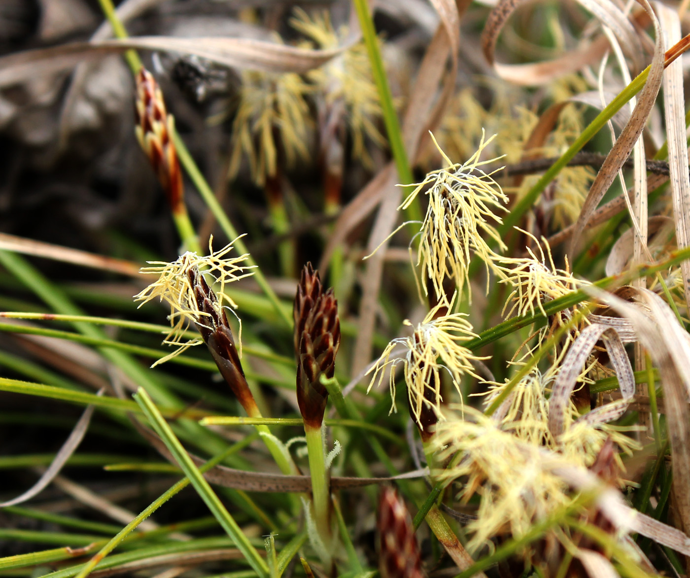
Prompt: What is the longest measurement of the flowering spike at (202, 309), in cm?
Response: 1.5 centimetres

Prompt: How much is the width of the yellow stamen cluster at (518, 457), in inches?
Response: 0.4 inches

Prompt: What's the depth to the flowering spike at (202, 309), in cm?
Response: 6.0 centimetres

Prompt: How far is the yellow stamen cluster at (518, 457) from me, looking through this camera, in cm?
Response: 5.2 centimetres

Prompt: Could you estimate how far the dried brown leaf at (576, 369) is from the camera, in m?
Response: 0.056 metres

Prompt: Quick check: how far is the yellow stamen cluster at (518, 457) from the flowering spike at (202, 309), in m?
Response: 0.029 metres

